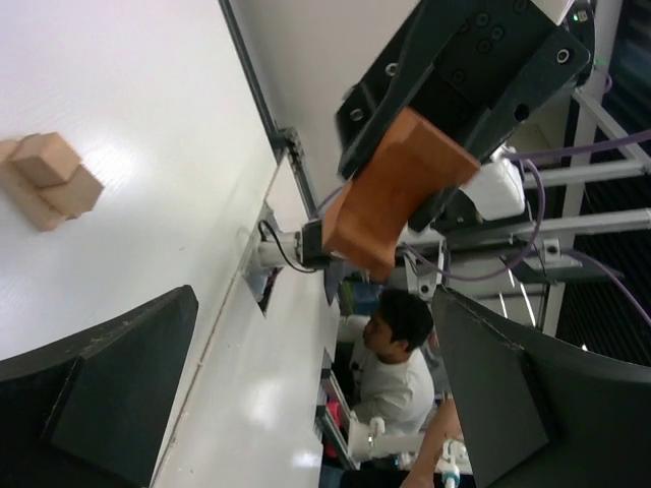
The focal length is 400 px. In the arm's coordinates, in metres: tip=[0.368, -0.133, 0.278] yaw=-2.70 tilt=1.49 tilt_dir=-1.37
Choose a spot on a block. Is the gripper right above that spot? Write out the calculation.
Block: at (44, 158)
Spot straight below the gripper: left of the image
Gap right in the image ~ 0.031 m
Gap up in the image ~ 0.146 m
Image right, in the arm's axes = (cos(yaw), sin(yaw)) = (cos(-2.70), sin(-2.70)) = (-0.904, -0.427)
Image up, in the arm's axes = (-sin(yaw), cos(yaw)) = (0.427, -0.904)
Move = gap right * image right + gap up * image up = 0.031 * (-0.904, -0.427) + 0.146 * (0.427, -0.904) = (0.034, -0.145) m
New position = tip + move = (0.368, -0.133) + (0.034, -0.145) = (0.402, -0.278) m
Distance to move = sqrt(0.034**2 + (-0.145)**2) = 0.149 m
Lined up (within 0.02 m)? 0.149 >= 0.02, so no
